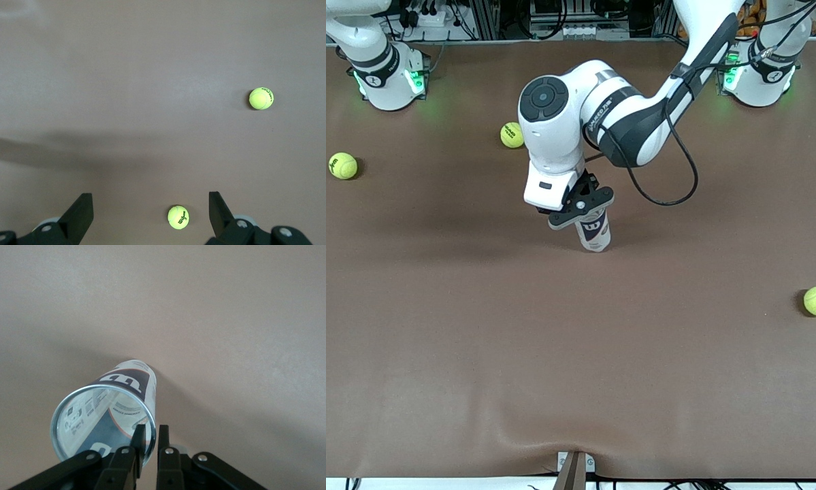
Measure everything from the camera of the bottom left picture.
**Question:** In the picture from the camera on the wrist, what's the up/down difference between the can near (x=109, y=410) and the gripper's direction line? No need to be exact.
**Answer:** Just 5 mm up.

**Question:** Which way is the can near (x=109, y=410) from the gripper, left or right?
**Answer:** Left, no doubt.

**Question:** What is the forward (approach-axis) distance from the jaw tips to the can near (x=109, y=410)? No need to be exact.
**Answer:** About 79 mm.

